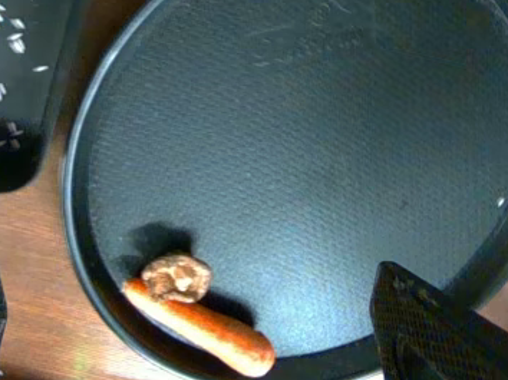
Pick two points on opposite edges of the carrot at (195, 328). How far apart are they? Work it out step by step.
Physical span ≈ 2.5 cm
Edges: (188, 340), (207, 309)
Apparent span = sqrt((207 - 188)^2 + (340 - 309)^2) = 36 px
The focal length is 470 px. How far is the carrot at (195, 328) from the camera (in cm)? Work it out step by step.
Depth = focal length * physical span / apparent span = 470 * 2.5 / 36 = 32.6 cm
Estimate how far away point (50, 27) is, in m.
0.271
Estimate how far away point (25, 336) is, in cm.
34.2
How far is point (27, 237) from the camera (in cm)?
31.6
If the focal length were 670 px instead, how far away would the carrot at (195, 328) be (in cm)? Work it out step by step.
Depth = focal length * physical span / apparent span = 670 * 2.5 / 36 = 46.5 cm
